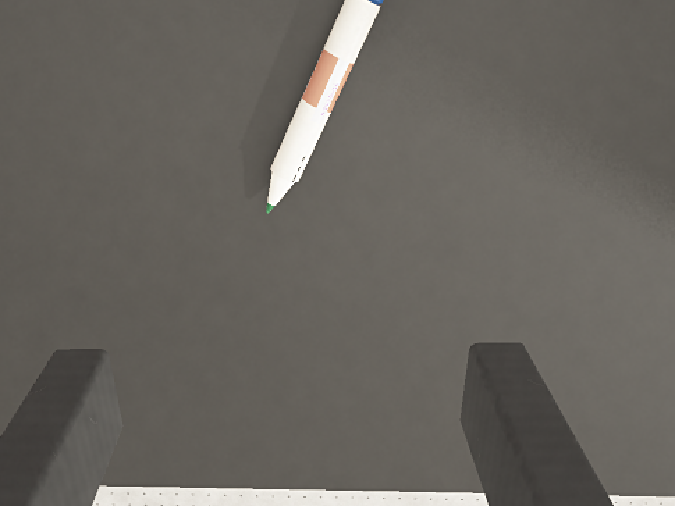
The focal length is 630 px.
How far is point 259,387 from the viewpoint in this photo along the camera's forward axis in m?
0.269

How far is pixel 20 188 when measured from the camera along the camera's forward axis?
0.224m

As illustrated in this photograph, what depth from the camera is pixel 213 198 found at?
230 mm

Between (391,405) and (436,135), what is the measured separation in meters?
0.121

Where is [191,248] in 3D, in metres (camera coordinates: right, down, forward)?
(-0.056, -0.002, 0.238)

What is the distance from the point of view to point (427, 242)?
0.243 metres

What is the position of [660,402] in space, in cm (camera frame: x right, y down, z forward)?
(14.4, 6.7, 28.5)

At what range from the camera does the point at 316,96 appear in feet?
0.676

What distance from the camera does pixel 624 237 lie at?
0.247m

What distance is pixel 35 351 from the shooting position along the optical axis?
25.4 centimetres

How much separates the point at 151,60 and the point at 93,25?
0.064ft

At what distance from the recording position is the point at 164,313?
0.250 meters

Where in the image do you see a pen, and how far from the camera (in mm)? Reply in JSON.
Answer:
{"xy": [327, 78], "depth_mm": 204}
